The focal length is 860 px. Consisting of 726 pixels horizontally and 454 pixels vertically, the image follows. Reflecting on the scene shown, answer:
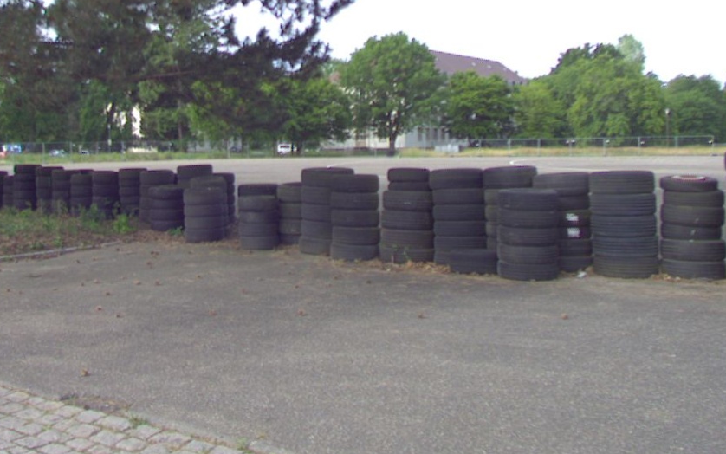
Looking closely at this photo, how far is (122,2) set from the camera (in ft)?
25.3

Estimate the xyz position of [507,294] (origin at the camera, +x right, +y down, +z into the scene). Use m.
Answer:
(1.36, 0.62, 8.90)

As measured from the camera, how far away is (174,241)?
544 inches

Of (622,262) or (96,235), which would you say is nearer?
(622,262)

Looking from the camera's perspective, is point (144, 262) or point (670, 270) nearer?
point (670, 270)

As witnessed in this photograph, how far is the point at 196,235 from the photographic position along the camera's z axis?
1320 centimetres

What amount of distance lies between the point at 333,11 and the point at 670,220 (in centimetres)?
685

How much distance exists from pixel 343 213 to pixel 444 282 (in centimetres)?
197

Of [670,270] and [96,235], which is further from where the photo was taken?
[96,235]

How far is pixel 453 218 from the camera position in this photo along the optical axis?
10.7 metres

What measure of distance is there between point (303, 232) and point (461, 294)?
13.0 ft

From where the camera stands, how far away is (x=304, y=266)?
11.0 meters

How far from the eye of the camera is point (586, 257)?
1006 cm

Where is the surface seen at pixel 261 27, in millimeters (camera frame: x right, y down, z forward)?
(-1939, -3716, 16308)

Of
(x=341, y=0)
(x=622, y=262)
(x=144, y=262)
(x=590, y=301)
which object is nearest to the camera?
(x=590, y=301)

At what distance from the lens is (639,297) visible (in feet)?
28.5

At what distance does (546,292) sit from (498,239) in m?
1.60

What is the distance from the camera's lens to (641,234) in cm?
968

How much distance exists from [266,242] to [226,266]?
1.57 metres

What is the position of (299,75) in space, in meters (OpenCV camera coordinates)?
(-1.13, -2.59, 15.23)

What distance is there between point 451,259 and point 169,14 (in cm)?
435

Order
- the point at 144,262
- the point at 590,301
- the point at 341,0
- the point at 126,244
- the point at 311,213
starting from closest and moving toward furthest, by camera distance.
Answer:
the point at 590,301, the point at 144,262, the point at 311,213, the point at 126,244, the point at 341,0

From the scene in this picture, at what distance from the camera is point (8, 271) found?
33.9 ft
